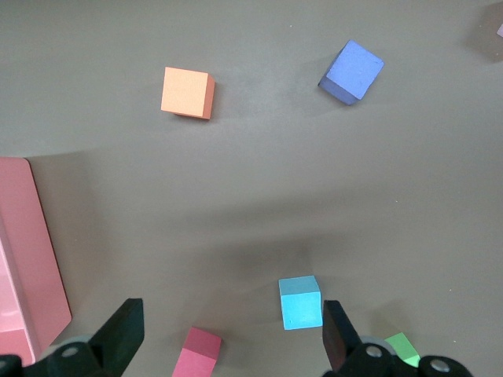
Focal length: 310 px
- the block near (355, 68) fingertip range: 37.2 cm
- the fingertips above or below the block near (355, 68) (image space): below
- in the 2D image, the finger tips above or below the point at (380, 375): above
